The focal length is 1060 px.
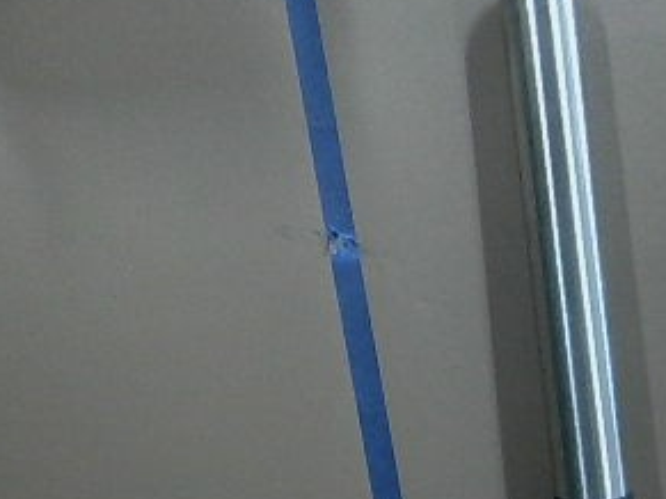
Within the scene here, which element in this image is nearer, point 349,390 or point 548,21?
point 548,21

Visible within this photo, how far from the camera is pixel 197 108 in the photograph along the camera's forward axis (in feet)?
1.17

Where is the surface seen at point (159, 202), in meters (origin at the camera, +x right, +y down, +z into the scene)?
(-0.059, -0.016, 0.358)

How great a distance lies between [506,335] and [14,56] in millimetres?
191

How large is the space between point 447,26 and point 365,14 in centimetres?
2.8

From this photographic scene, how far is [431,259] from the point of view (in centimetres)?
36.2

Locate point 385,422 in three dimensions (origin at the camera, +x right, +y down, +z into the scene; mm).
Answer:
(18, 59, 367)

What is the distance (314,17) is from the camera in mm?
354

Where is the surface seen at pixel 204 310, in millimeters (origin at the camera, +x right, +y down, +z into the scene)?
(-44, 21, 362)

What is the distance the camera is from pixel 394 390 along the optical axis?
1.200ft

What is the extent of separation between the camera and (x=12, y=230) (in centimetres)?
35.8

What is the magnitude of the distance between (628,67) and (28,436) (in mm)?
239

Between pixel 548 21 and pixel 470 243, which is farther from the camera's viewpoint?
pixel 470 243

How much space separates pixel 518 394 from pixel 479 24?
127 millimetres

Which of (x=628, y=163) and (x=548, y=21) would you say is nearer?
(x=548, y=21)

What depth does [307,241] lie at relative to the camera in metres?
0.36

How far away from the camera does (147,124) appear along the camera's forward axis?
355 millimetres

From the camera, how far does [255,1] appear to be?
0.35m

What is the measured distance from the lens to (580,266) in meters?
0.34

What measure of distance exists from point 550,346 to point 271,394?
95mm

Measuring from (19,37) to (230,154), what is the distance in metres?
0.08
